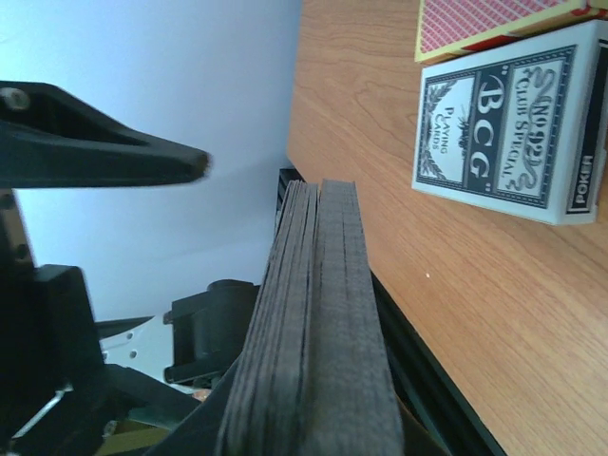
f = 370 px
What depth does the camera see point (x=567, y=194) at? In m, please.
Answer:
Point (x=567, y=194) sits about 0.125 m away.
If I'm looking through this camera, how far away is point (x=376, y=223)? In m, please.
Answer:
0.288 m from the camera.
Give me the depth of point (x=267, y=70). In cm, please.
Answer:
Estimated at 50.6 cm.
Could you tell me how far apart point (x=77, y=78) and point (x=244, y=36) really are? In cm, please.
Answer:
~21.3 cm
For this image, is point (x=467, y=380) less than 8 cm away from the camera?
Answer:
no
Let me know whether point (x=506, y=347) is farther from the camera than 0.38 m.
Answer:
no
